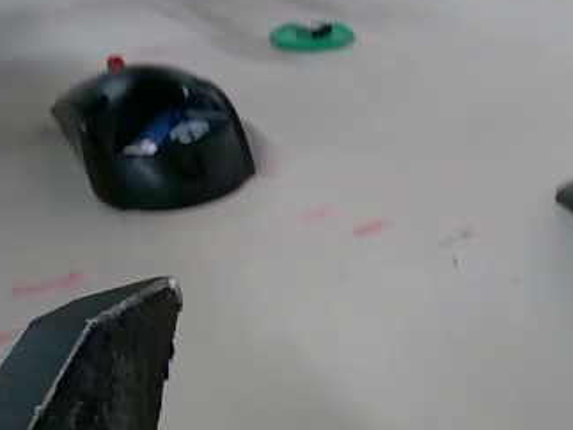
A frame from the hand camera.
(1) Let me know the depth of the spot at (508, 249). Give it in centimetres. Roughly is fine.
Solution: 21 cm
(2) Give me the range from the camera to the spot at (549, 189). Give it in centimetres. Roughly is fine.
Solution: 24 cm
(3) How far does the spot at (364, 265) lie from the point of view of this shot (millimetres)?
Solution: 207 mm
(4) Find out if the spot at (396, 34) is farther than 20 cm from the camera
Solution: yes
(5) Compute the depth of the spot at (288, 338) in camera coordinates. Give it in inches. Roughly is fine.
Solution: 7 in
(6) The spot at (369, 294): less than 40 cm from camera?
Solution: yes
